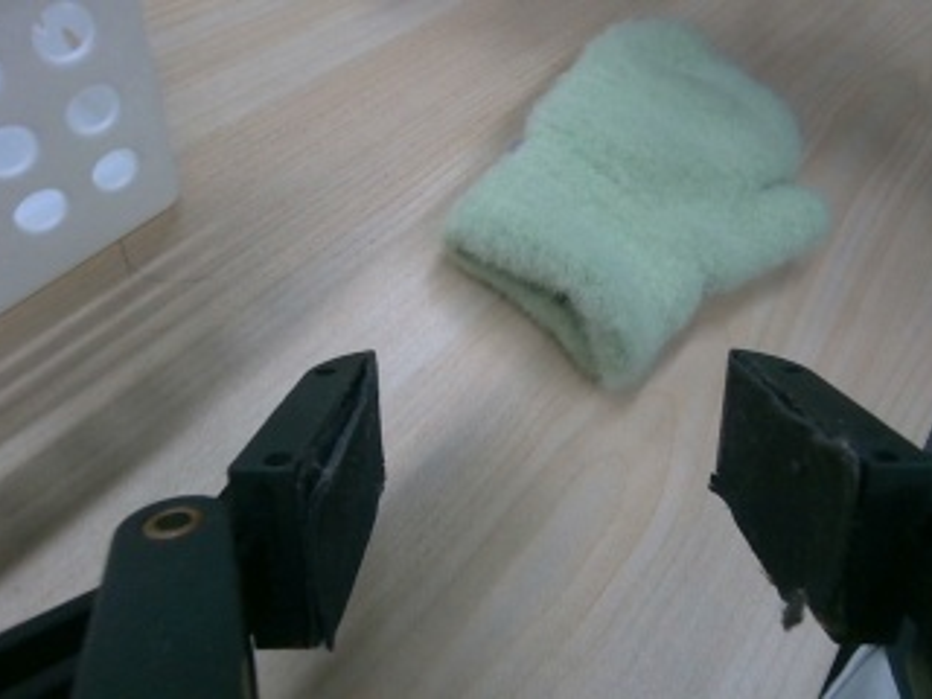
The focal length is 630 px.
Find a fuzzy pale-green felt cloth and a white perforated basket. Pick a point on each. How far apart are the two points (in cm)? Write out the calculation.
Fuzzy pale-green felt cloth: at (642, 205), depth: about 16.1 cm
White perforated basket: at (30, 161), depth: about 10.4 cm
Offset in the image plane: about 11.4 cm
Depth offset = 16.1 - 10.4 = 5.7 cm
Straight-line distance = sqrt(offset in the image plane^2 + depth offset^2) = sqrt(11.4^2 + 5.7^2) = 12.7 cm
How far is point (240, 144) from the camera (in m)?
0.158
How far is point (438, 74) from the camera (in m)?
0.187
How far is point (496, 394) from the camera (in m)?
0.145
